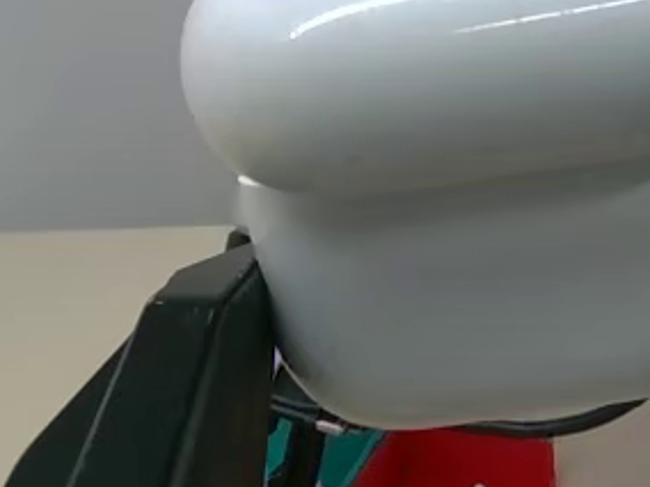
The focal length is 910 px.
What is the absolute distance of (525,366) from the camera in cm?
8.9

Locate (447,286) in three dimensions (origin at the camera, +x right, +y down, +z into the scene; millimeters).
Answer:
(12, 4, 87)

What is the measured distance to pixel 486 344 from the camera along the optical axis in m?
0.09

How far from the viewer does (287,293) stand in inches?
3.59

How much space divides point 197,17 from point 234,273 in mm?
26

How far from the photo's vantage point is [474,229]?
3.33 inches

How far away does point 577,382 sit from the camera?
0.09m

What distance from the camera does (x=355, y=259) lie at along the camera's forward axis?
88 millimetres

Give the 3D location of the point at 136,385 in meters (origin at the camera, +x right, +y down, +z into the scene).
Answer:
(-0.014, 0.011, 0.072)

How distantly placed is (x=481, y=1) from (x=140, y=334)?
40mm

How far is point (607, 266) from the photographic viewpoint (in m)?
0.09

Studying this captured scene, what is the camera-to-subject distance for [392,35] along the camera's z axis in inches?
2.85

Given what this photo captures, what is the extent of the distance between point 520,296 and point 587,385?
1.2 centimetres

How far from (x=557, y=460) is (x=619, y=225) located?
309mm

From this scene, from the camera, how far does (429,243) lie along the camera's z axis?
0.09 m

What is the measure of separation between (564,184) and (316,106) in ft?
0.08

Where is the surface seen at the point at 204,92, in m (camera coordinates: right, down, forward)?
(-0.010, -0.013, 0.077)
